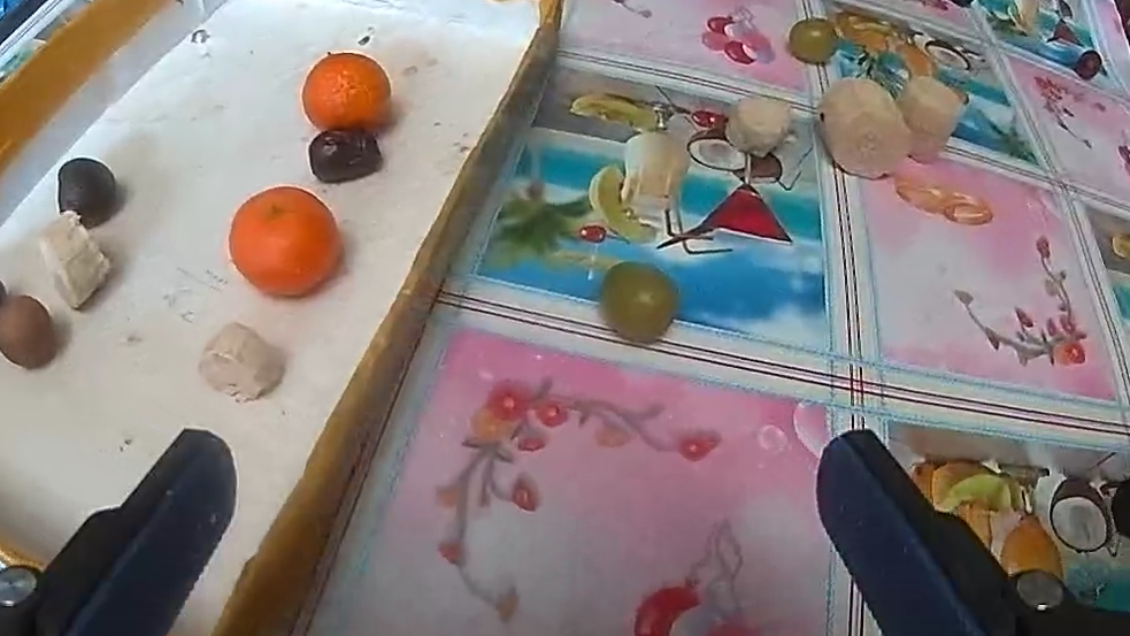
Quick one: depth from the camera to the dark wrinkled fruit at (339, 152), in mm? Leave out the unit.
249
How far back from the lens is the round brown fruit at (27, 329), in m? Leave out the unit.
0.181
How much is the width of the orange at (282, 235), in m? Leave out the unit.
0.035
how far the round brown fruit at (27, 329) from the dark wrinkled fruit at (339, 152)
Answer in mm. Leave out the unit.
127
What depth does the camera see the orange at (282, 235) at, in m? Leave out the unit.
0.204
